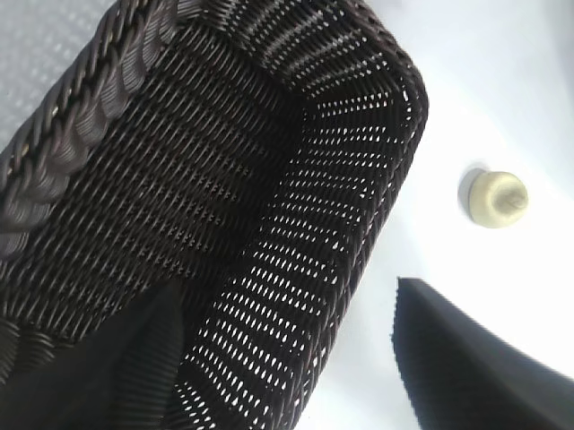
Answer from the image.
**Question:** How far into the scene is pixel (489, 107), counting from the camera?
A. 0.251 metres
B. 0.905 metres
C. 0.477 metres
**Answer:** C

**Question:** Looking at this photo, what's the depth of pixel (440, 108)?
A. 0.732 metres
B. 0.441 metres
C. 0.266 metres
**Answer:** B

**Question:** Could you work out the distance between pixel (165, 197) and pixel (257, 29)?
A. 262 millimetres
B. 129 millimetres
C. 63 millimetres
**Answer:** B

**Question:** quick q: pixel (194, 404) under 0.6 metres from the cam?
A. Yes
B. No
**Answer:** A

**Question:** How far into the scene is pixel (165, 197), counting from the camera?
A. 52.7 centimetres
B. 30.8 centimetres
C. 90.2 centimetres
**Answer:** B

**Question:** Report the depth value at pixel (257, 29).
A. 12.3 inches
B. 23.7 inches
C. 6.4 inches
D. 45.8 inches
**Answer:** A

